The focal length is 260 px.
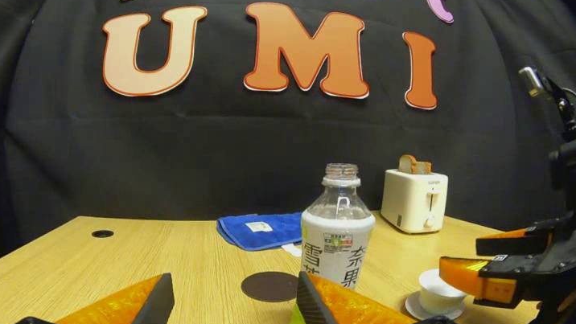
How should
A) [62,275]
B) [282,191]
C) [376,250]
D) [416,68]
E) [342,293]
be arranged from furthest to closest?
[416,68] → [282,191] → [376,250] → [62,275] → [342,293]

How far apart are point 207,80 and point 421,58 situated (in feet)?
2.506

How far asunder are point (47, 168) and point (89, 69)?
13.24 inches

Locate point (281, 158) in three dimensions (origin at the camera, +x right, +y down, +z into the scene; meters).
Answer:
(-0.015, -0.010, 0.676)

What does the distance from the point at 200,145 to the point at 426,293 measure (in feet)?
1.921

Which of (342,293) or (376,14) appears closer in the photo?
(342,293)

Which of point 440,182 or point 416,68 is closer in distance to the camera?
point 440,182

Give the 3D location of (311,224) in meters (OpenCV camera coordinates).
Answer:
(0.021, 0.057, 0.204)

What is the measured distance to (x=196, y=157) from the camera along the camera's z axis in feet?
2.006

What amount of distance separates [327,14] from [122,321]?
35.28 inches

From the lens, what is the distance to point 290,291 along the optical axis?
13.51 inches

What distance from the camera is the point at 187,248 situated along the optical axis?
467mm

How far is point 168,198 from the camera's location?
1.968 feet

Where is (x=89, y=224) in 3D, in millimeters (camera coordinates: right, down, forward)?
(-504, 188, 501)

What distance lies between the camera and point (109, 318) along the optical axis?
0.070m

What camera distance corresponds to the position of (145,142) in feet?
1.863

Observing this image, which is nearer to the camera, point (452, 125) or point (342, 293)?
point (342, 293)

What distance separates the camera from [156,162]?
1.907ft

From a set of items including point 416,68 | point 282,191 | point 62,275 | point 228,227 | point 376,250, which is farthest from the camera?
point 416,68

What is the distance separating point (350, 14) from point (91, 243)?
1.038 m

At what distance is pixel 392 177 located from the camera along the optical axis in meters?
0.699

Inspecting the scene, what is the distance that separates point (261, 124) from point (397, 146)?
44.2 centimetres

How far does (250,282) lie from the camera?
1.184 ft
